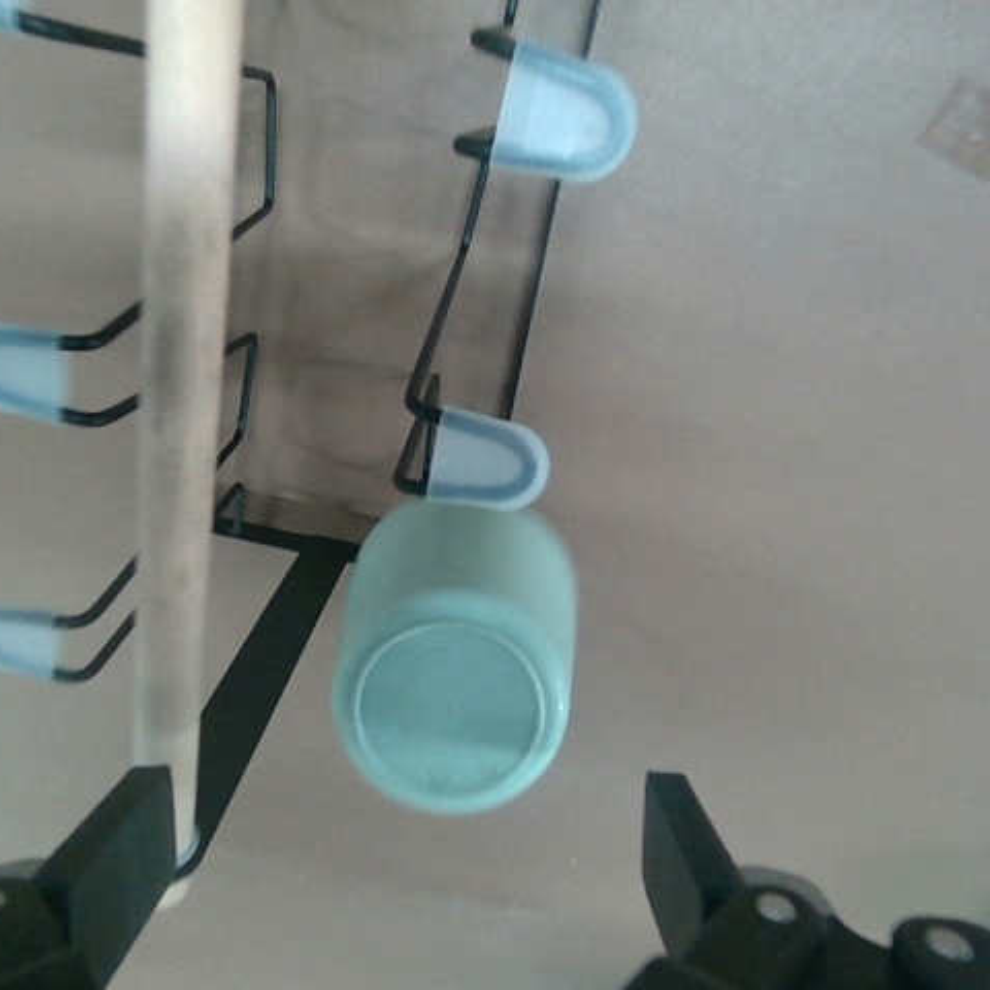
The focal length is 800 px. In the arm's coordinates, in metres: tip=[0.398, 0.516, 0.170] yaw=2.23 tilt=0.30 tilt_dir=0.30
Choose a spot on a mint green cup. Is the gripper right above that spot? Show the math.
Mint green cup: pixel (460, 609)
Where the gripper would land: (439, 681)
Gap right in the picture ~ 0.005 m
Gap up in the picture ~ 0.019 m
Picture right, in the arm's axes = (cos(yaw), sin(yaw)) = (cos(2.23), sin(2.23)) = (-0.612, 0.790)
Picture up, in the arm's axes = (-sin(yaw), cos(yaw)) = (-0.790, -0.612)
Move = gap right * picture right + gap up * picture up = 0.005 * (-0.612, 0.790) + 0.019 * (-0.790, -0.612) = (-0.018, -0.008) m
New position = tip + move = (0.398, 0.516) + (-0.018, -0.008) = (0.380, 0.508) m
Distance to move = sqrt((-0.018)**2 + (-0.008)**2) = 0.01970 m
Lined up (within 0.02 m)? 0.01970 < 0.02, so yes
